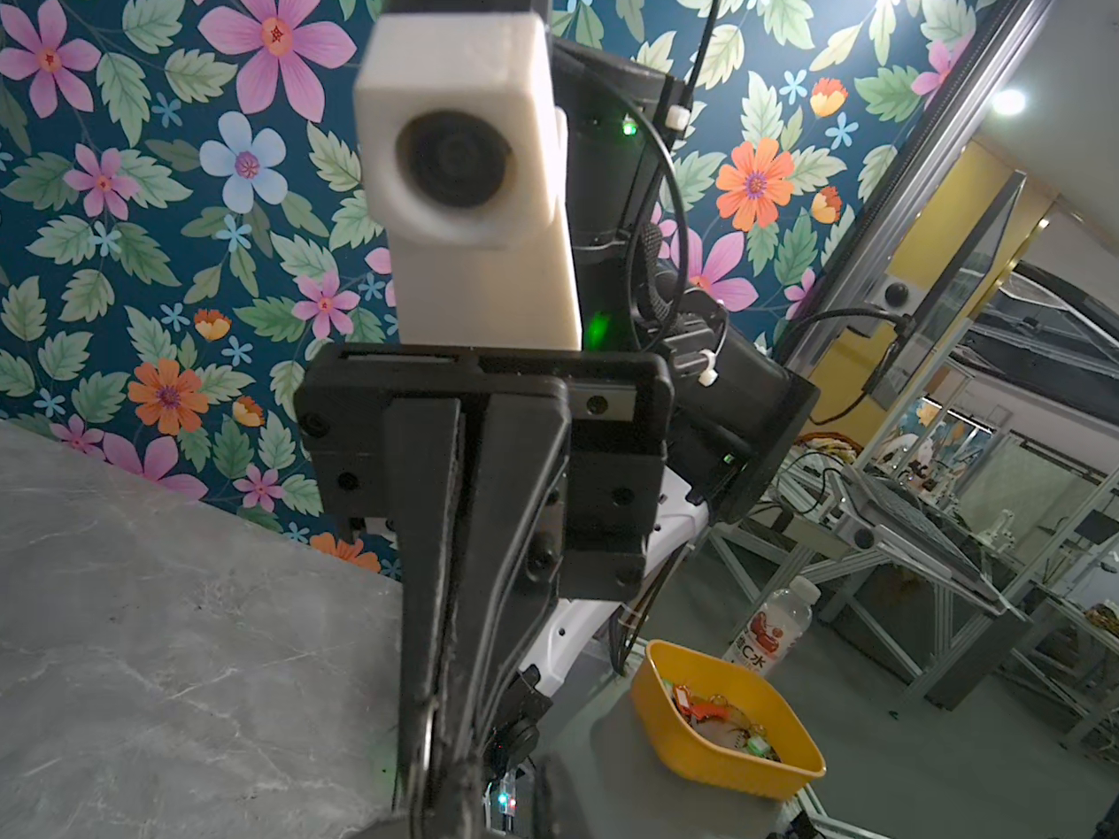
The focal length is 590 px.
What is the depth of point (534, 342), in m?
0.17
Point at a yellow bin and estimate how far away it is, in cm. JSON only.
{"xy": [698, 760], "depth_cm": 68.0}
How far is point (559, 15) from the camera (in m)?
0.59
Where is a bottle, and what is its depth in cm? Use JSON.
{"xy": [780, 619], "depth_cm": 88.5}
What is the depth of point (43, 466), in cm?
60.6
